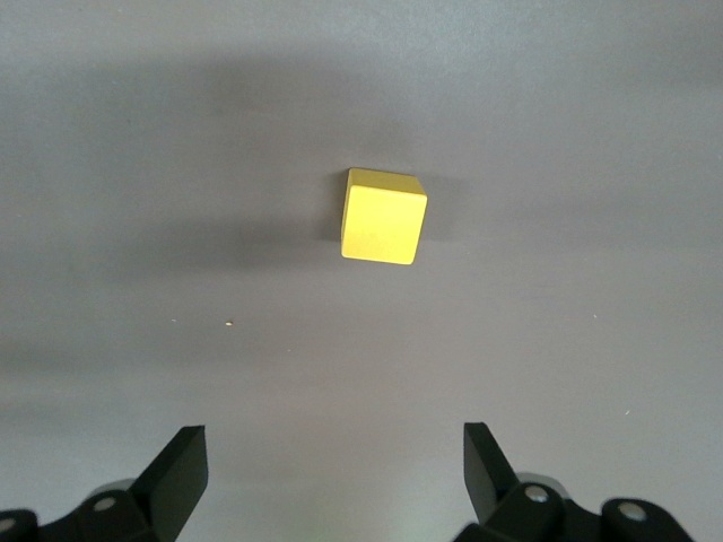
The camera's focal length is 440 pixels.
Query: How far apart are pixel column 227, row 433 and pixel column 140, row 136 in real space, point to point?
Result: 28.0 cm
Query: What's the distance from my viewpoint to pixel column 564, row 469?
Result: 46.2 cm
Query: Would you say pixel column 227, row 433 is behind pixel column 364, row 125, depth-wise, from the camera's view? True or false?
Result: True
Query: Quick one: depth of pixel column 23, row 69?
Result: 27.6 cm
